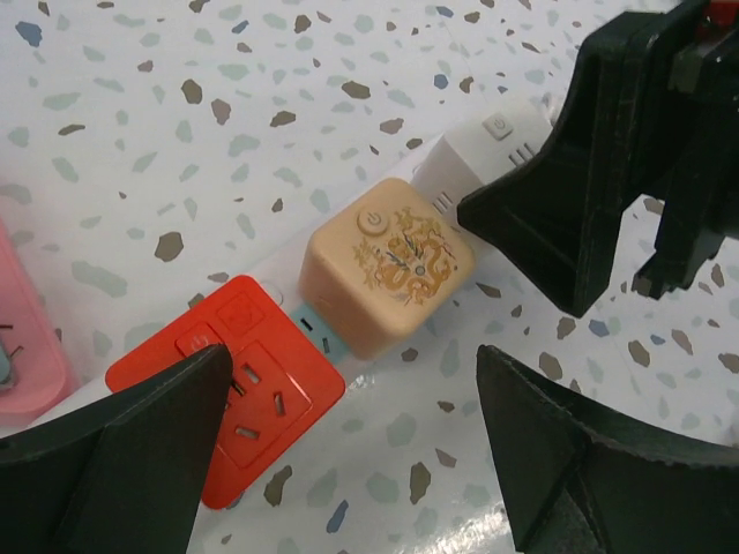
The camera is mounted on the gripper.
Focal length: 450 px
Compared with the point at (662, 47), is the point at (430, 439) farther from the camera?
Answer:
Yes
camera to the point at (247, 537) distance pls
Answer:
Around 21.1 centimetres
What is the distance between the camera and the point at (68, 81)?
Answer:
Around 27.6 centimetres
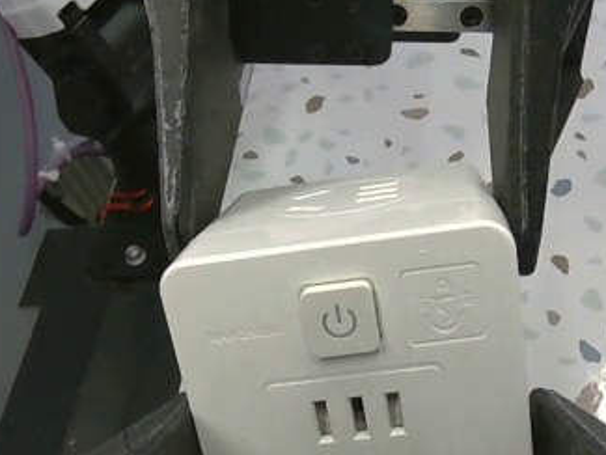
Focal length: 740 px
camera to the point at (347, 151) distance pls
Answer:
Around 53.1 centimetres
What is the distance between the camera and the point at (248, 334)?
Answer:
Around 12.2 centimetres
